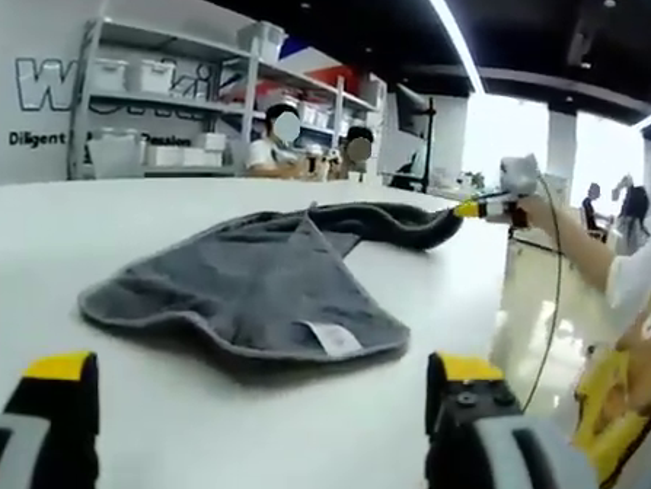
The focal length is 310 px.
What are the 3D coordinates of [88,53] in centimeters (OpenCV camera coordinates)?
(-190.5, -157.3, 157.0)

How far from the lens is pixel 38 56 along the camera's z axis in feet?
4.068

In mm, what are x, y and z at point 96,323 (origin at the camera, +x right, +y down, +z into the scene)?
(-184, 72, 195)

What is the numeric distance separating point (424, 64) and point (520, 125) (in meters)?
2.277

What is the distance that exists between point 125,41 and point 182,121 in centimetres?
105.8

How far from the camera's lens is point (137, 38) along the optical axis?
1.731 metres

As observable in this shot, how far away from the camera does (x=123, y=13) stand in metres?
1.715

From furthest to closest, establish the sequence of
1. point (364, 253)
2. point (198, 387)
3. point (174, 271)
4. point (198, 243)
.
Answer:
point (364, 253) → point (198, 243) → point (174, 271) → point (198, 387)

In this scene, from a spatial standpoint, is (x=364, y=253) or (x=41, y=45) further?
(x=41, y=45)

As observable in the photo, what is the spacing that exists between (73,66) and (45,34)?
438 mm

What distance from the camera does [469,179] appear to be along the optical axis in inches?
133.99

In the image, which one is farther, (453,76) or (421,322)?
(453,76)

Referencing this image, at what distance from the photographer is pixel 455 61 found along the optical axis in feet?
14.281

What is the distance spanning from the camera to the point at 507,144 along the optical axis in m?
5.049

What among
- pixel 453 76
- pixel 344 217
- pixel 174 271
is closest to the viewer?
pixel 174 271

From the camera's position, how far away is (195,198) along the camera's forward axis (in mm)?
779

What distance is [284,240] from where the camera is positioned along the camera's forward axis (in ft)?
1.413

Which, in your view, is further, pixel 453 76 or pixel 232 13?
pixel 453 76

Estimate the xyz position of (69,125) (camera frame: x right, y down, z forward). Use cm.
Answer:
(-210.4, -96.3, 173.2)

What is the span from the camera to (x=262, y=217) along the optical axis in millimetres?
526

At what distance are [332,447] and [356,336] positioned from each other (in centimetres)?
10.7

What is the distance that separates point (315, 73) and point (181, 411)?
192.51 inches

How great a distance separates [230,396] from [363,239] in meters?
0.447
